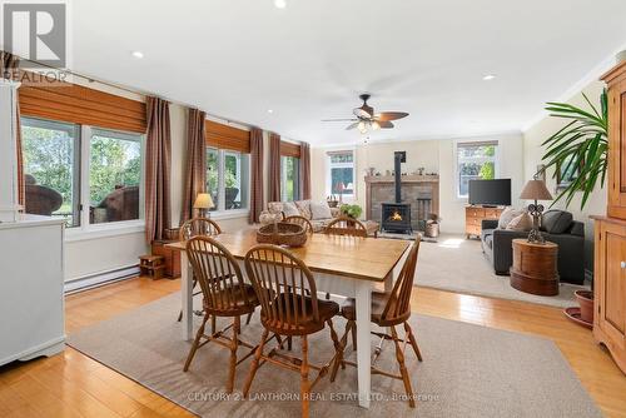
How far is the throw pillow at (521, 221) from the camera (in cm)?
384.6
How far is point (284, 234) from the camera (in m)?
2.19
